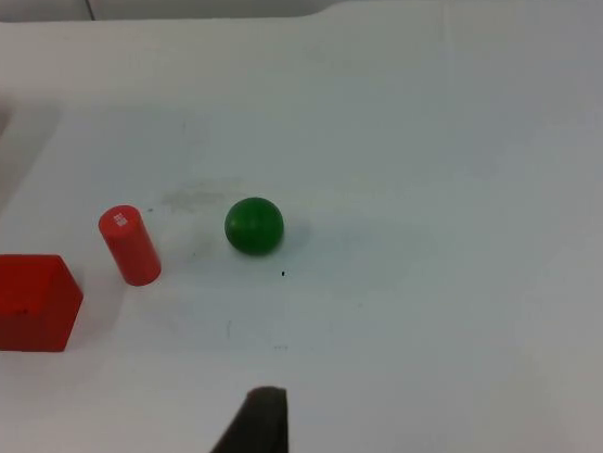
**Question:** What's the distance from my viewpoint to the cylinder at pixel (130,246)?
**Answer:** It's about 18 inches away.

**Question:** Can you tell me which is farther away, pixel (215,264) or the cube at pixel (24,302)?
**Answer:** The farther one is pixel (215,264).

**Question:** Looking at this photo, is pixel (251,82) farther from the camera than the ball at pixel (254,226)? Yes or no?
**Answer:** yes

